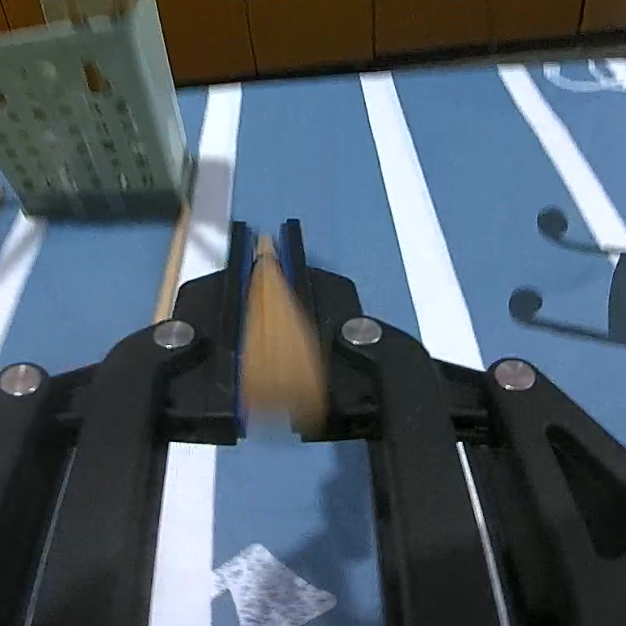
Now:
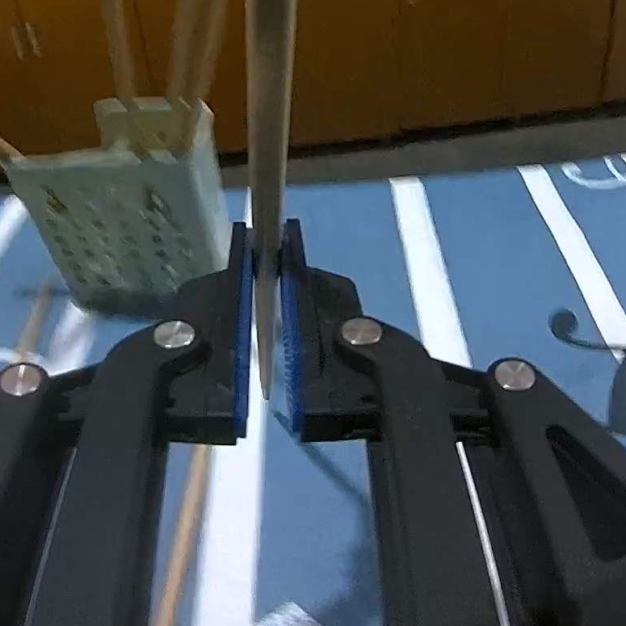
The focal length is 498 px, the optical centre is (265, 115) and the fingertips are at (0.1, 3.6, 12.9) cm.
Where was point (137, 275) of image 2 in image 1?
[85, 173]
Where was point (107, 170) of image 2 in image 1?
[43, 45]
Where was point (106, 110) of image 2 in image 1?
out of view
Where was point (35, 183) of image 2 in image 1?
out of view
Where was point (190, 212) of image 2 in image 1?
[135, 93]
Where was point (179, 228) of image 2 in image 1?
[125, 112]
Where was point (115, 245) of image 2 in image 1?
[59, 139]
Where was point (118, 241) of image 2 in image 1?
[62, 134]
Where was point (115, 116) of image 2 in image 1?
out of view
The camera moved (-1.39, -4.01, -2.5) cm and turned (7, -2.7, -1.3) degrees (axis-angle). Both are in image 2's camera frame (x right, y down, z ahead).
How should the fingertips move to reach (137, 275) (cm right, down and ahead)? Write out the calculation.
In image 1: (85, 173)
Lens distortion: too large to triangulate
Estimated depth ≈ 32.7 cm
Right of the camera ≈ -8.9 cm
Down from the camera ≈ 11.2 cm
Offset = (right, down, depth) - fingertips = (-8.9, 11.2, 32.7) - (0.1, 3.6, 12.9) = (-9.0, 7.6, 19.8) cm
Would closing now pinch that exact spot? no
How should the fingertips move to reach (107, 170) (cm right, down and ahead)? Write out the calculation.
In image 1: (43, 45)
Lens distortion: too large to triangulate
Estimated depth ≈ 27.7 cm
Right of the camera ≈ -9.1 cm
Down from the camera ≈ 3.2 cm
Offset = (right, down, depth) - fingertips = (-9.1, 3.2, 27.7) - (0.1, 3.6, 12.9) = (-9.2, -0.4, 14.8) cm
Would closing now pinch that exact spot? no
